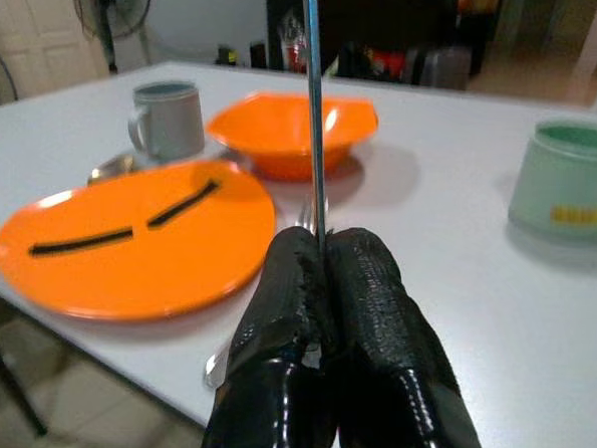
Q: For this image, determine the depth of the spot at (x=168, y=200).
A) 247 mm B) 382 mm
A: B
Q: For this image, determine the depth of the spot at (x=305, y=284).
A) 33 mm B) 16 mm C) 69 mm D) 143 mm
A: C
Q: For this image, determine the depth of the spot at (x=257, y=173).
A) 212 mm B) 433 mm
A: B
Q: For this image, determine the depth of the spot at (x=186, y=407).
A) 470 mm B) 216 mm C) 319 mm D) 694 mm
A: B
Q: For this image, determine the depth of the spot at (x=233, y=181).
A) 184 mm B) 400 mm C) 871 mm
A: B
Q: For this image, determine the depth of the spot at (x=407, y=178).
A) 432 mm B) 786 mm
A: A
